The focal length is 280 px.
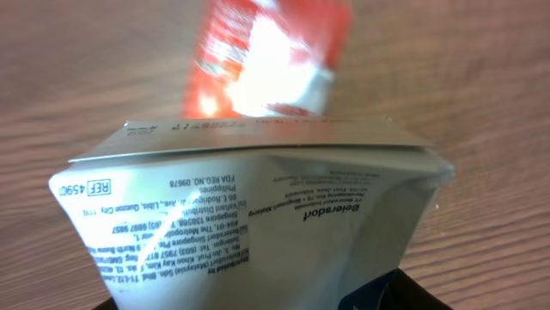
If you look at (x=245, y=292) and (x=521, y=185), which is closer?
(x=245, y=292)

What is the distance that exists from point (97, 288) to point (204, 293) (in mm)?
186

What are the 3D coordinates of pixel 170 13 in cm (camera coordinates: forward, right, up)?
(16.3, -6.0, 8.2)

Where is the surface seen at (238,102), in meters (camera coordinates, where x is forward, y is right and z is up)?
(0.145, -0.018, 0.027)

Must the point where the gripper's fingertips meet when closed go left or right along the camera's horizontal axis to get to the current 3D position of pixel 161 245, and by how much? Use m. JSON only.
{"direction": "left", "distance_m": 0.022}

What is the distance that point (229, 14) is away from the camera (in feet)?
0.445

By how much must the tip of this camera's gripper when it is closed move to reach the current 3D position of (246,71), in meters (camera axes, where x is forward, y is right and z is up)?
(0.047, -0.013, 0.076)

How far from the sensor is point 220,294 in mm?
63

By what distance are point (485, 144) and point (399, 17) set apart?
0.323 ft

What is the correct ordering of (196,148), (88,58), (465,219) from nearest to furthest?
(196,148)
(88,58)
(465,219)

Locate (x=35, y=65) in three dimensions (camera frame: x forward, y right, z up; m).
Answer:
(0.168, -0.144, 0.054)

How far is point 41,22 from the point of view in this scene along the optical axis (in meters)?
0.163

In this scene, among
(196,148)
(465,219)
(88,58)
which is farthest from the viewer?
(465,219)

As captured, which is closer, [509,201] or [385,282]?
[385,282]

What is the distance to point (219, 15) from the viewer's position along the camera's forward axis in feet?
0.443

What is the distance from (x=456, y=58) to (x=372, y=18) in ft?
0.189

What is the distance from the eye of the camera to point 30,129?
0.576ft

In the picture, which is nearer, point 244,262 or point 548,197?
point 244,262

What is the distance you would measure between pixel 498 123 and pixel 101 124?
0.825 ft

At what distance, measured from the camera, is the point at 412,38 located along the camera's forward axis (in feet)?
0.544

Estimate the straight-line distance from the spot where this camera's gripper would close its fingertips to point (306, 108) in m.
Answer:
0.079

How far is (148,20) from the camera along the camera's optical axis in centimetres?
16.3

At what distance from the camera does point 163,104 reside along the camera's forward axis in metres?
0.173

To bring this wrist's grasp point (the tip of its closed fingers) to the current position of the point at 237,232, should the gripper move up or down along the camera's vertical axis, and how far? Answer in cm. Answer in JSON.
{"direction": "up", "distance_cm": 1.9}

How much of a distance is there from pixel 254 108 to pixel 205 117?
0.026 metres

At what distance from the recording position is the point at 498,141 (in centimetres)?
17.8

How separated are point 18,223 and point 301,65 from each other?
0.701 feet
